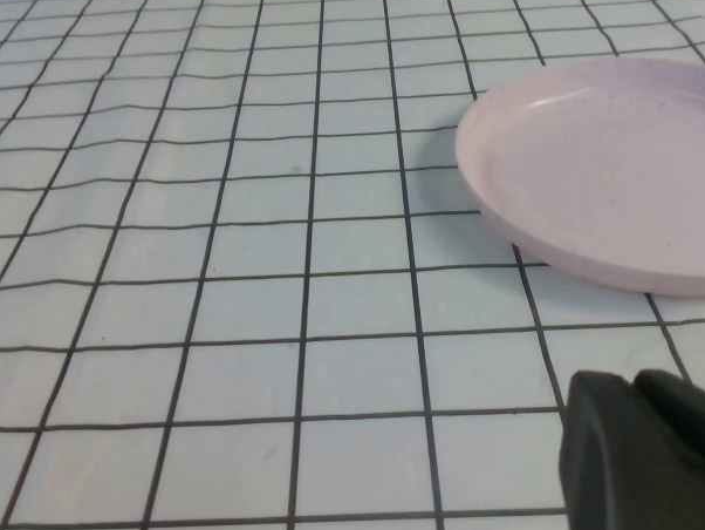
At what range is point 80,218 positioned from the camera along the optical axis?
373 millimetres

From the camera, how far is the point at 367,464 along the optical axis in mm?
250

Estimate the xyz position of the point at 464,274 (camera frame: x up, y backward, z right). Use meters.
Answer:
(-0.005, -0.320, 0.051)

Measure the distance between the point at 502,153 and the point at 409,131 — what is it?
0.061 metres

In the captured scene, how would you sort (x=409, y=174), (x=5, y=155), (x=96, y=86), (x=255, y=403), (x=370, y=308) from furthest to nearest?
(x=96, y=86), (x=5, y=155), (x=409, y=174), (x=370, y=308), (x=255, y=403)

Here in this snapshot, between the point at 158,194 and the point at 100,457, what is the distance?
0.167 m

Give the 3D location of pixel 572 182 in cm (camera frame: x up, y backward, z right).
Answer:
(4.2, -36.1, 11.1)

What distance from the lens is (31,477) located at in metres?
0.256

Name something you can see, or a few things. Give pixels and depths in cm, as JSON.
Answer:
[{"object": "pink plate", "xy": [613, 170], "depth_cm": 36.5}]

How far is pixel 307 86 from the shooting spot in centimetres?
46.9

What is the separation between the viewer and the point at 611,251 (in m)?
0.320

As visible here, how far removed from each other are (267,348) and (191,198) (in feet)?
0.400

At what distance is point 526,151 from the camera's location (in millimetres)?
382

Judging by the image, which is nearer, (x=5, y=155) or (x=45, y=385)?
(x=45, y=385)

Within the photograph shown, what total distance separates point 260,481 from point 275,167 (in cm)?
20.0

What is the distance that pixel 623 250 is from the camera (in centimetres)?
32.0

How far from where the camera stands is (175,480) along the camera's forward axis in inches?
9.89

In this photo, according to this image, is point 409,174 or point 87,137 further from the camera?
point 87,137
